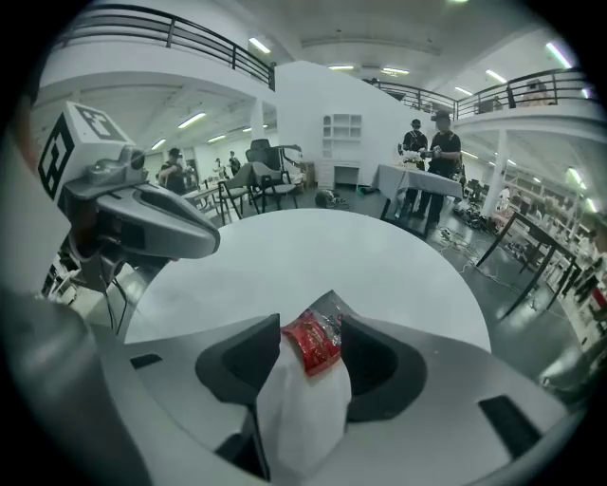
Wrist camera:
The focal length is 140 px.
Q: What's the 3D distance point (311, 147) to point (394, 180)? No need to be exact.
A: Roughly 318 cm.
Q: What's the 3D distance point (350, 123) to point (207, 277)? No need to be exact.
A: Roughly 439 cm.
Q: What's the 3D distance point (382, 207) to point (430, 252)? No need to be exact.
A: Roughly 266 cm.
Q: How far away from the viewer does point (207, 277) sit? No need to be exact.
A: 20 cm, roughly.
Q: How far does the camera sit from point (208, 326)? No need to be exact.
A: I'd estimate 14 cm.
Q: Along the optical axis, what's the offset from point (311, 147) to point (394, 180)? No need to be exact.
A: That's about -231 cm.
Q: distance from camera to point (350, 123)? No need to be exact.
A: Looks like 296 cm.
